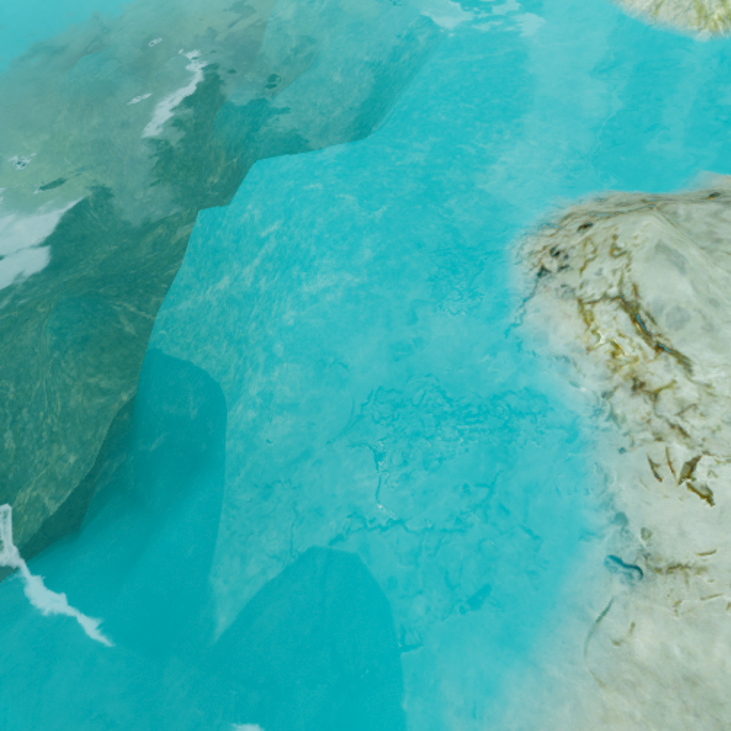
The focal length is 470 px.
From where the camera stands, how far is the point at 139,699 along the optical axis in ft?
17.3

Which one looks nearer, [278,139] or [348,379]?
[348,379]

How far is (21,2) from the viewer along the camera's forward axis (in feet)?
67.5

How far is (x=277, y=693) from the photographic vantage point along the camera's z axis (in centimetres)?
473

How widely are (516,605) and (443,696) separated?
958 millimetres

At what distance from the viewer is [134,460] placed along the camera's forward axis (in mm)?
9219

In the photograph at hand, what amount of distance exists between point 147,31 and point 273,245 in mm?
20600

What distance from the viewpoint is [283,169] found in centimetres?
825

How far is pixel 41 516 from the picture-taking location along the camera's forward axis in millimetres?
11491

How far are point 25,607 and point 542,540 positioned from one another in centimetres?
651

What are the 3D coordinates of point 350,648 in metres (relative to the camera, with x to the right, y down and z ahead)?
(-0.12, 2.63, 4.64)

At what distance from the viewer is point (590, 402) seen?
4822 mm

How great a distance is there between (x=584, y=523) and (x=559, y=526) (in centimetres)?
24

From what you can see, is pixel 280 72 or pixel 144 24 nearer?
pixel 280 72

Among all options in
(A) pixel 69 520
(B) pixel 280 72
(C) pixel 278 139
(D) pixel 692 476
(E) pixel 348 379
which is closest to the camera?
(D) pixel 692 476

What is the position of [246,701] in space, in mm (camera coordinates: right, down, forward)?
(-1106, 3180, 4849)

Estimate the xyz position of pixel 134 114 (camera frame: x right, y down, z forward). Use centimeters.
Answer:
(-938, -1035, 1905)

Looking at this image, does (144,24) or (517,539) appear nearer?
(517,539)

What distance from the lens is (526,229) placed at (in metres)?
6.12

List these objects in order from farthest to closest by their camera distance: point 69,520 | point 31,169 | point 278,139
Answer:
point 31,169 > point 278,139 > point 69,520

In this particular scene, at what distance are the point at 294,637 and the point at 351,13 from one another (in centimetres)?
1733

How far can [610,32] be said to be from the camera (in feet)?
28.3

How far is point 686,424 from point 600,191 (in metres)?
3.64
